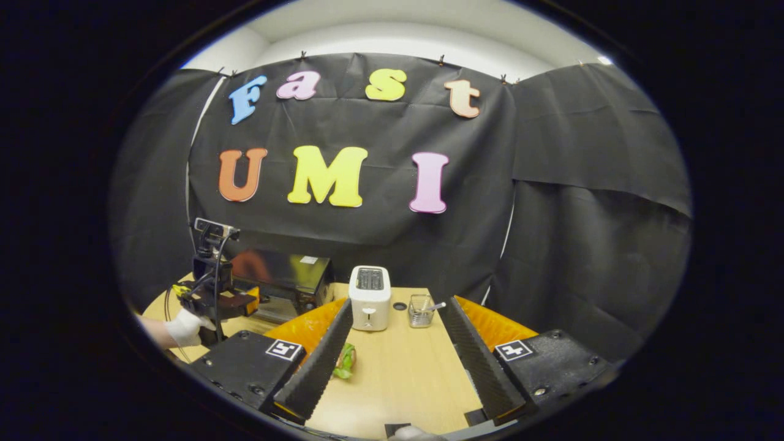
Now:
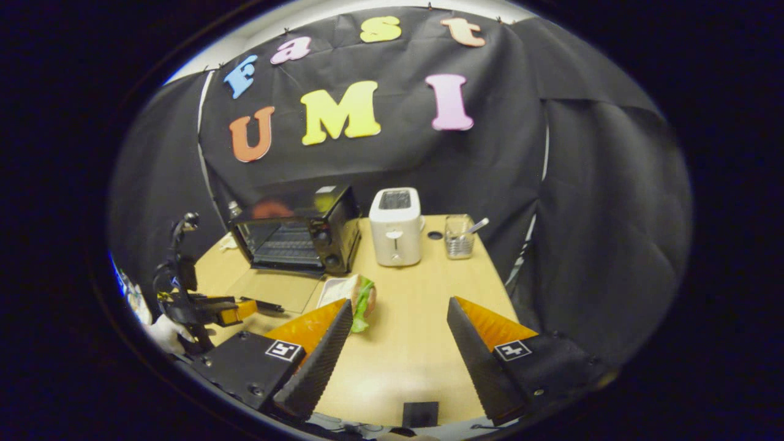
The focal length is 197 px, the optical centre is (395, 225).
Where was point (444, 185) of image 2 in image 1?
[411, 260]
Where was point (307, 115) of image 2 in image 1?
[296, 170]
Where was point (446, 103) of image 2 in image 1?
[426, 185]
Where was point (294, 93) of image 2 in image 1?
[290, 140]
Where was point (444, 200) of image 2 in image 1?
[409, 273]
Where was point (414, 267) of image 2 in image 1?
[382, 332]
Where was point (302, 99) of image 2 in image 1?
[295, 151]
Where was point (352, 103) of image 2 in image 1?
[340, 170]
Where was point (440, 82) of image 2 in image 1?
[424, 161]
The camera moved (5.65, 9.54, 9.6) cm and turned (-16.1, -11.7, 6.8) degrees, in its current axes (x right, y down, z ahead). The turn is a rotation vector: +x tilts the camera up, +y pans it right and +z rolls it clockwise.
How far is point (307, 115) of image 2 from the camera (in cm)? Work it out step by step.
Match in image 1: (296, 170)
Lens distortion: too large to triangulate
Depth ≈ 67.4 cm
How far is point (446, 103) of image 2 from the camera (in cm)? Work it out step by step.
Match in image 1: (426, 185)
Lens distortion: too large to triangulate
Depth ≈ 61.1 cm
